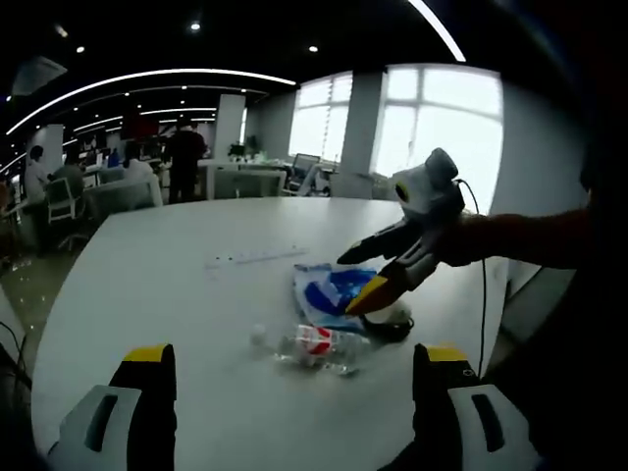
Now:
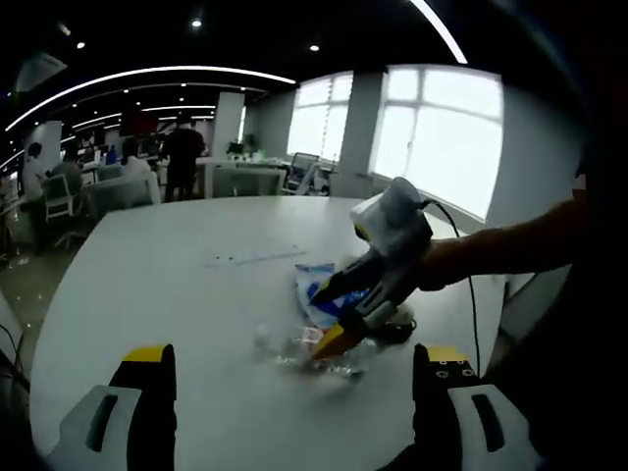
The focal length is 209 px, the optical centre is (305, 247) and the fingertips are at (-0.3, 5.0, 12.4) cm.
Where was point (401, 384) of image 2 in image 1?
[401, 383]
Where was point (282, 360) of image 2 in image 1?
[278, 358]
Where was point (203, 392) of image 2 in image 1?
[202, 391]
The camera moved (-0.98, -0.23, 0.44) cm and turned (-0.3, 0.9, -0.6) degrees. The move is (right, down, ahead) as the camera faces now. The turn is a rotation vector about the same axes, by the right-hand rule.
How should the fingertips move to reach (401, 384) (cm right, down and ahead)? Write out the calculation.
Same point in image 1: (401, 383)
Lens distortion: too large to triangulate
Depth by eye ≈ 24.1 cm
Right of the camera ≈ 14.6 cm
Down from the camera ≈ 20.6 cm
Offset = (right, down, depth) - fingertips = (14.6, 20.6, 24.1) - (-0.3, 5.0, 12.4) = (14.9, 15.6, 11.7) cm
Between the fingers? no
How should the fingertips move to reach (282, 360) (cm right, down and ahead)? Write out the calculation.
Same point in image 1: (278, 358)
Lens distortion: too large to triangulate
Depth by eye ≈ 27.3 cm
Right of the camera ≈ -3.4 cm
Down from the camera ≈ 16.5 cm
Offset = (right, down, depth) - fingertips = (-3.4, 16.5, 27.3) - (-0.3, 5.0, 12.4) = (-3.1, 11.5, 14.9) cm
Between the fingers? no
